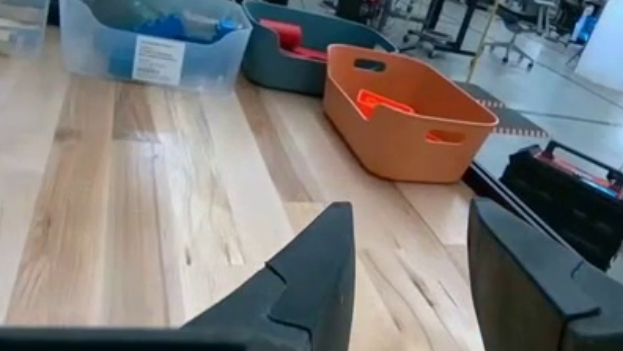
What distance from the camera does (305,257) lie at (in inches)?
3.12

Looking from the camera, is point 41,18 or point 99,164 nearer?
point 99,164

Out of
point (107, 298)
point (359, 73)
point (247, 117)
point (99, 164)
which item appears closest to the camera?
point (107, 298)

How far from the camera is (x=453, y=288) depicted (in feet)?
1.27

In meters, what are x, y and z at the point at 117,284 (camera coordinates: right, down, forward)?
(-0.113, 0.063, 0.312)

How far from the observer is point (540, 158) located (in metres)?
2.12

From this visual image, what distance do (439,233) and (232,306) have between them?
40.6 cm

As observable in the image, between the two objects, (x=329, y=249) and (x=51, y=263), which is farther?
(x=51, y=263)

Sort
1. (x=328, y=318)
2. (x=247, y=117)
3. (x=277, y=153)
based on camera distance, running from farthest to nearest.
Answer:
1. (x=247, y=117)
2. (x=277, y=153)
3. (x=328, y=318)

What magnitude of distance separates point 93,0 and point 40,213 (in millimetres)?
385

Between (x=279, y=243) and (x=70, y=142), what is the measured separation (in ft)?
0.64

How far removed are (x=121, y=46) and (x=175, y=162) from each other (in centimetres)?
17.7

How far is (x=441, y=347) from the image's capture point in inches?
12.99

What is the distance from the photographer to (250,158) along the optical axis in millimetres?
486

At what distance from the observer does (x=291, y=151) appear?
517 millimetres

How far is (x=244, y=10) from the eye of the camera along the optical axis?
0.64 meters

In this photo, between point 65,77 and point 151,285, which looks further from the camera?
point 65,77

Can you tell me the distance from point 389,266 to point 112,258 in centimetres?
19.4

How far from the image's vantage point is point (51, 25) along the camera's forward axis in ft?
2.14

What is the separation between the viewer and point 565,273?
7.0 cm

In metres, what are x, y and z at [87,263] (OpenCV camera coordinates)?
(-0.133, 0.052, 0.319)

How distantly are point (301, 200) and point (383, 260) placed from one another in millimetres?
91

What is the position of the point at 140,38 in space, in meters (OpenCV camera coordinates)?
(-0.178, -0.144, 0.538)
